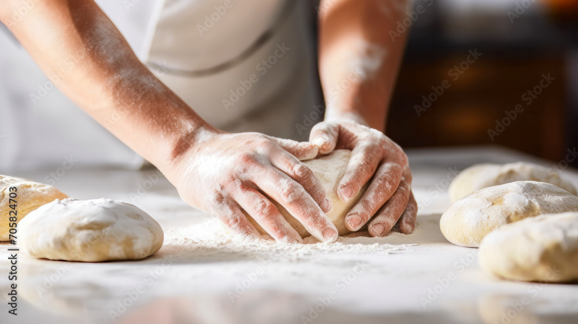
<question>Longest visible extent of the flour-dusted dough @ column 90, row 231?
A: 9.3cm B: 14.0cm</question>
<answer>B</answer>
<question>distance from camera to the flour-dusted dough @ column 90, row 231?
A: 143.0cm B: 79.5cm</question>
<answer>B</answer>
